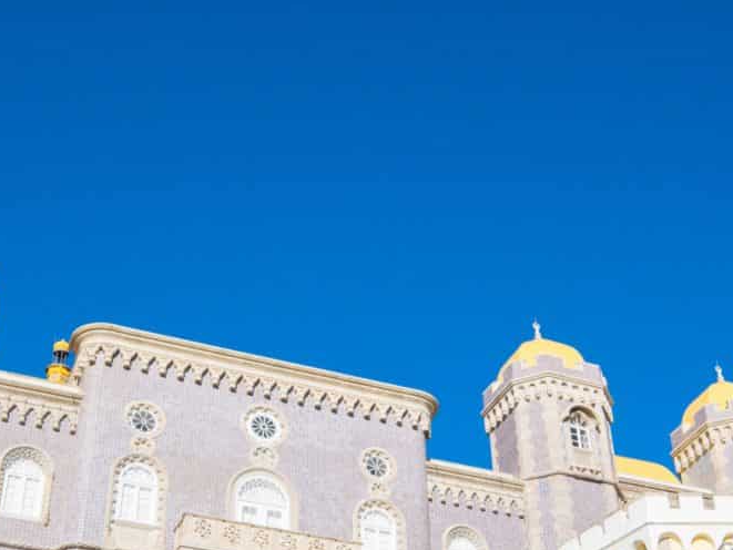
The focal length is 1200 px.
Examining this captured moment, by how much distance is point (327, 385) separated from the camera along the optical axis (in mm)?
37895

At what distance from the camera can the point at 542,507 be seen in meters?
38.8

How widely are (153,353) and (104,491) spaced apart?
4.81 metres

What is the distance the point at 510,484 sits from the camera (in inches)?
1560

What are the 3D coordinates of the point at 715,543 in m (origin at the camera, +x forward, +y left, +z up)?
(23.63, -6.91, -5.33)

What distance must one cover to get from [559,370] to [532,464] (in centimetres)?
369

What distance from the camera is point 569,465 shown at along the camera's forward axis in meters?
39.6

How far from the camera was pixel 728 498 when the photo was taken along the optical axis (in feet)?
79.6

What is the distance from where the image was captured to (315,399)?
37635 mm

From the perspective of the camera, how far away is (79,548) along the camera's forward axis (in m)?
31.4

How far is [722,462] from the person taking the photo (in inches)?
1764

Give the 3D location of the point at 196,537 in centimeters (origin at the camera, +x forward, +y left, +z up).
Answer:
(3148, 453, -702)

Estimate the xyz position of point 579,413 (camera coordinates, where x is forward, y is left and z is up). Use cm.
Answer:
(4118, -731, -477)

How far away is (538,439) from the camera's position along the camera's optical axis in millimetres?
40104

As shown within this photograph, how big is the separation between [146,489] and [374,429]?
25.9 ft
